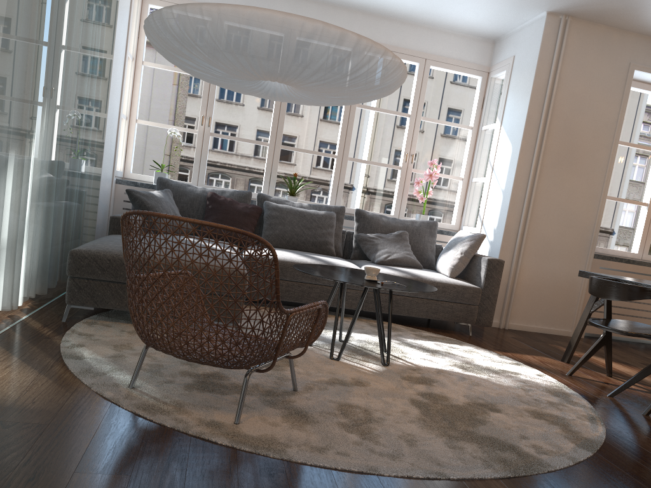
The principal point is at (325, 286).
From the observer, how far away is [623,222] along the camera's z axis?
174 feet

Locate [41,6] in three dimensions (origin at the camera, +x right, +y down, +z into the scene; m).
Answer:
(-1.35, -1.33, 2.67)

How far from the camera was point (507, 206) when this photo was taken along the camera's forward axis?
508 centimetres

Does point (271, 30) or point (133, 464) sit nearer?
point (133, 464)

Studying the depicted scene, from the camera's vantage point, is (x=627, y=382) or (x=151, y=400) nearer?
(x=151, y=400)

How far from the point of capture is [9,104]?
8.00 ft

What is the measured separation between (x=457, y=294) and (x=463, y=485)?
2766mm

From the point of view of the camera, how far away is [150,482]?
1.56 metres

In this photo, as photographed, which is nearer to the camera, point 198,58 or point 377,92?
point 198,58

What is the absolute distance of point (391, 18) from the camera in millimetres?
5539

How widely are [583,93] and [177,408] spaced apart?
15.2 feet

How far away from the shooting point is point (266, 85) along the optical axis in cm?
330

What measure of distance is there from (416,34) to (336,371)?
4108mm

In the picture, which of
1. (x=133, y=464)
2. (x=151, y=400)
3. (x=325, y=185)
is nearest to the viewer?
(x=133, y=464)

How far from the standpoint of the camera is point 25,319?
299 centimetres

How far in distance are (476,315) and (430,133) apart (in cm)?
5211

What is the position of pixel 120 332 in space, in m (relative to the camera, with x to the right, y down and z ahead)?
(-1.10, 0.25, 3.01)

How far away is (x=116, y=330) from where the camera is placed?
303 cm

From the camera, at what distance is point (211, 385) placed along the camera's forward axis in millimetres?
2395

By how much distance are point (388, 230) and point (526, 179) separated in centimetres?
131

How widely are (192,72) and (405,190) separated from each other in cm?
310

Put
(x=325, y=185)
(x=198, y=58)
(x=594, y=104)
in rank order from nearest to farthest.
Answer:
(x=198, y=58), (x=594, y=104), (x=325, y=185)

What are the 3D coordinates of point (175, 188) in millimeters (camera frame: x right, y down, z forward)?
(-1293, -842, 4834)
